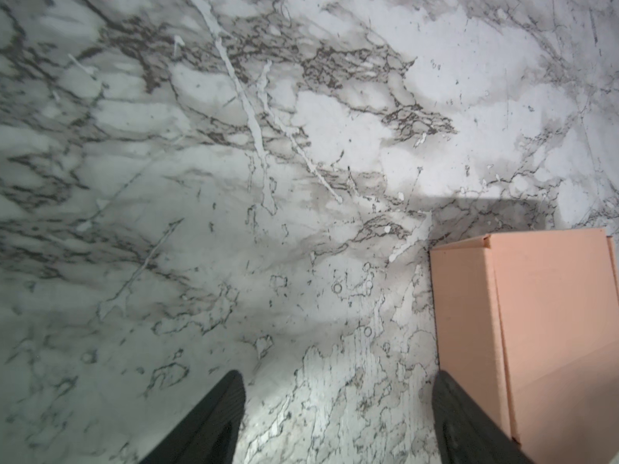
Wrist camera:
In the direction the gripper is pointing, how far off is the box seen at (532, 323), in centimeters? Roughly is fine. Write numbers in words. four centimetres
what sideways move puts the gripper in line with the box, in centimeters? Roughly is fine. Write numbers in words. right ten centimetres
